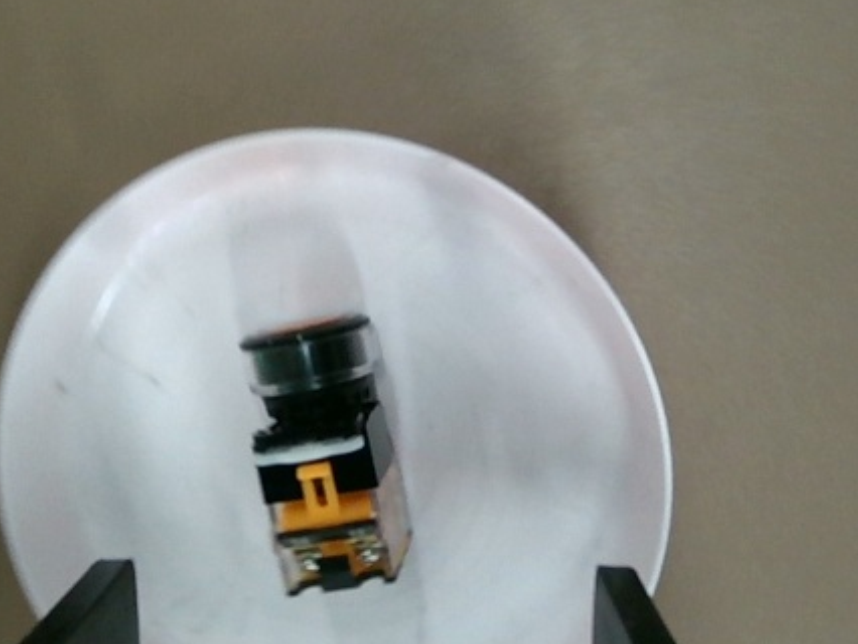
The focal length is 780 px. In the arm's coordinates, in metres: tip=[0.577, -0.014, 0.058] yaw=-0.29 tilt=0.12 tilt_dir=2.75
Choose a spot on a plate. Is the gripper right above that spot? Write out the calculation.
Plate: at (560, 421)
Spot straight below the gripper: (397, 519)
Offset right in the image ≈ 0.043 m
Offset up in the image ≈ 0.021 m
Image right, in the arm's axes = (cos(yaw), sin(yaw)) = (cos(-0.29), sin(-0.29)) = (0.958, -0.286)
Image up, in the arm's axes = (-sin(yaw), cos(yaw)) = (0.286, 0.958)
Move = offset right × image right + offset up × image up = 0.043 × (0.958, -0.286) + 0.021 × (0.286, 0.958) = (0.047, 0.008) m
Target = tip + move = (0.577, -0.014) + (0.047, 0.008) = (0.624, -0.006) m
Distance to move = √(0.047² + 0.008²) = 0.048 m
Lined up (within 0.02 m)? 0.048 ≥ 0.02, so no
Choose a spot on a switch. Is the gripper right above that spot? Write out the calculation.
Switch: at (323, 455)
Spot straight below the gripper: (397, 519)
Offset right in the image ≈ -0.016 m
Offset up in the image ≈ 0.019 m
Image right, in the arm's axes = (cos(yaw), sin(yaw)) = (cos(-0.29), sin(-0.29)) = (0.958, -0.286)
Image up, in the arm's axes = (-sin(yaw), cos(yaw)) = (0.286, 0.958)
Move = offset right × image right + offset up × image up = -0.016 × (0.958, -0.286) + 0.019 × (0.286, 0.958) = (-0.010, 0.023) m
Target = tip + move = (0.577, -0.014) + (-0.010, 0.023) = (0.567, 0.009) m
Distance to move = √((-0.010)² + 0.023²) = 0.025 m
Lined up (within 0.02 m)? 0.025 ≥ 0.02, so no
